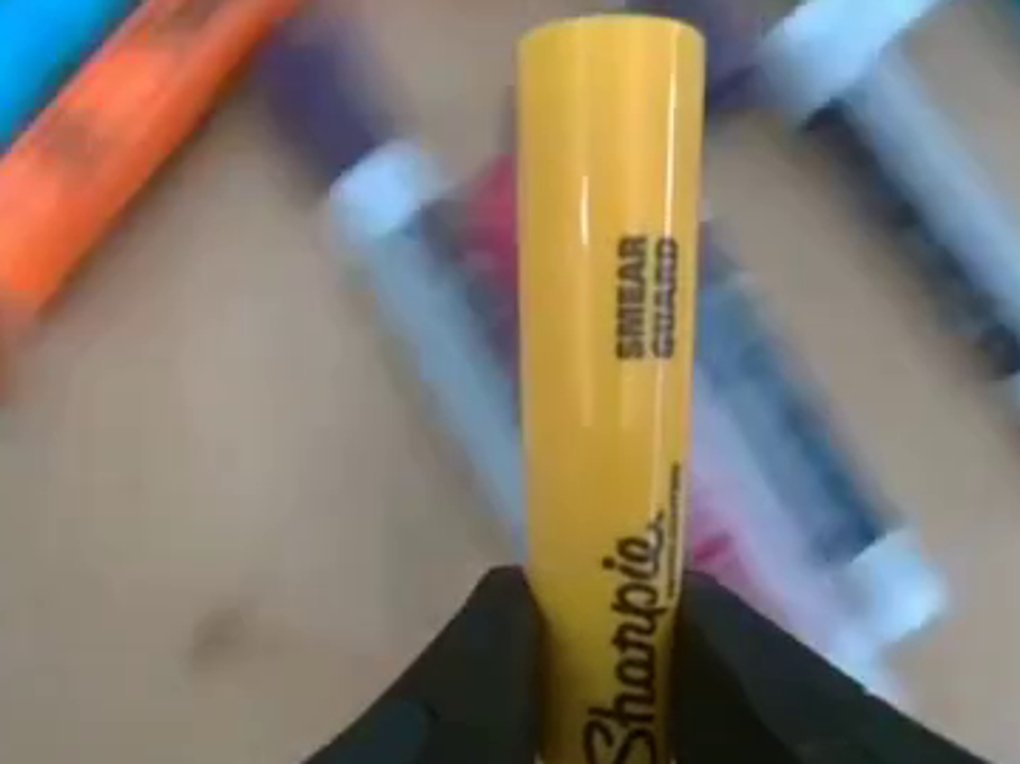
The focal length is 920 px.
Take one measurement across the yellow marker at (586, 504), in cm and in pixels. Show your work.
True size: about 1.6 cm
Edges: (529, 504), (686, 504)
Size in the image = 686 - 529 = 157 px
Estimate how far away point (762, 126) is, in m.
0.193
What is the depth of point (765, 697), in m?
0.076
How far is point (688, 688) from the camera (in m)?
0.090
